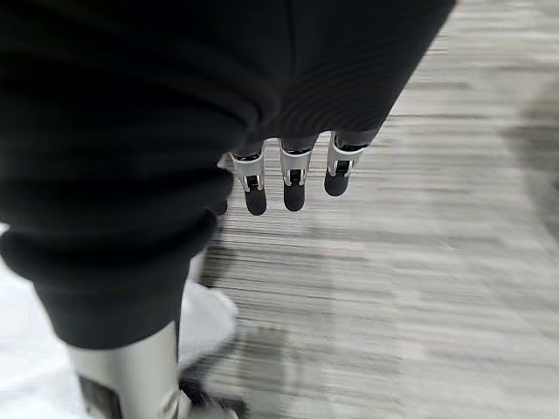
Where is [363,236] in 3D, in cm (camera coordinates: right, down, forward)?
(21.4, 2.9, 60.5)

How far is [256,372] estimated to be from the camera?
1.822 ft

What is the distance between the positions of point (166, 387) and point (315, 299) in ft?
1.759

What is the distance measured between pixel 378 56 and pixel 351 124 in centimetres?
3.3

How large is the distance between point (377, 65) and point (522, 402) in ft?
2.317

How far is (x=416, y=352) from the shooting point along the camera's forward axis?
530mm

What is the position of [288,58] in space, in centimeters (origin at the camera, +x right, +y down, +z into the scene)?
(0.5, -3.6, 6.0)

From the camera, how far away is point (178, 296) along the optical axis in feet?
0.204

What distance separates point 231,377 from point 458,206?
0.599 meters

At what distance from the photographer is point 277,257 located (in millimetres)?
617

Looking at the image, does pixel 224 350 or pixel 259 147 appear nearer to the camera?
pixel 259 147

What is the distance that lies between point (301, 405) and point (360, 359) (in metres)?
0.143

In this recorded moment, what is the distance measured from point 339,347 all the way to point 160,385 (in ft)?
1.800

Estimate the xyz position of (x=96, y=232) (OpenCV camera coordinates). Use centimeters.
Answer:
(-2.6, 0.1, 4.2)

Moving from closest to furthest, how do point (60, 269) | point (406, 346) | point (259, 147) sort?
1. point (60, 269)
2. point (259, 147)
3. point (406, 346)

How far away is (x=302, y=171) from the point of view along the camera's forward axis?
0.167 meters

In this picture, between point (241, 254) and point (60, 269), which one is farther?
point (241, 254)

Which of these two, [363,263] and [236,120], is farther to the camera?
[363,263]

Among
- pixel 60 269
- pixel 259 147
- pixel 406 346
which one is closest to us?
pixel 60 269

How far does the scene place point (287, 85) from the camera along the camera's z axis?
2.76 inches

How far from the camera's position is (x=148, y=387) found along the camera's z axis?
0.067 metres

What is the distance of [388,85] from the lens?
7.7cm

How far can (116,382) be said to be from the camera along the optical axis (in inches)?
2.39
